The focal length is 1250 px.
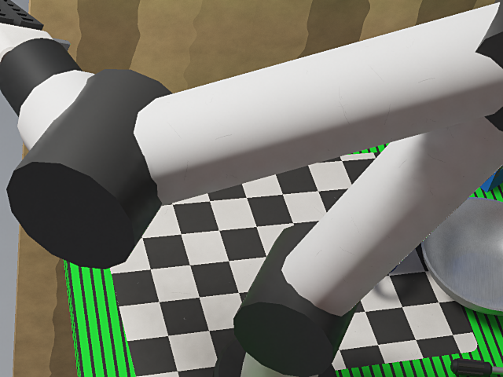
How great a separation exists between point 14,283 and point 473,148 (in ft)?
5.468

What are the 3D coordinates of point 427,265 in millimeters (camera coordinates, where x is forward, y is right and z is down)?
(1362, 191, 83)

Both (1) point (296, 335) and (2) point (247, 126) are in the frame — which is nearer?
(2) point (247, 126)

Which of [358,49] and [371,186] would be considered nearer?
[358,49]

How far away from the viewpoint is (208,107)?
0.836 metres

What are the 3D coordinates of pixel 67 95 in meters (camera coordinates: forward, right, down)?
(0.871, -0.128, -0.065)

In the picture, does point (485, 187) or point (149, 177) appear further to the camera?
point (485, 187)

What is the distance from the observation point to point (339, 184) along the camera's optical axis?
1.479 metres

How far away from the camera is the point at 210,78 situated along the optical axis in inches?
67.13

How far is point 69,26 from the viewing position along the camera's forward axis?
1.588m

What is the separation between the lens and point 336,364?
51.36 inches

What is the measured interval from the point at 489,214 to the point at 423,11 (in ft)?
1.201

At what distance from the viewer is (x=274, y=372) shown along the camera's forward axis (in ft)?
3.847

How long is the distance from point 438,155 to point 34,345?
4.304ft

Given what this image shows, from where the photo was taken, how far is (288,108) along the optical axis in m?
0.829

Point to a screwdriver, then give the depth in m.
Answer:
[474,367], 1.312 m

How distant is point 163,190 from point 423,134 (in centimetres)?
21.0

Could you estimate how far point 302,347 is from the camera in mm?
1105
